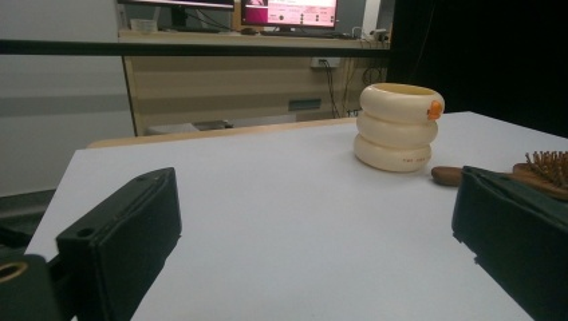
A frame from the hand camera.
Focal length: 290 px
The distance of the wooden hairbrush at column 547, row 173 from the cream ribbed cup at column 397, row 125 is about 7.1 in.
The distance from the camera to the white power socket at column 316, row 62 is 63.9 in.
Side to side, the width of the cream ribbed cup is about 3.8 in.
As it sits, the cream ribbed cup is 3.9 in tall.
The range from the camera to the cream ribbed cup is 13.7 in.
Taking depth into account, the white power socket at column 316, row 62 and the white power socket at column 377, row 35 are 18.5 in apart.
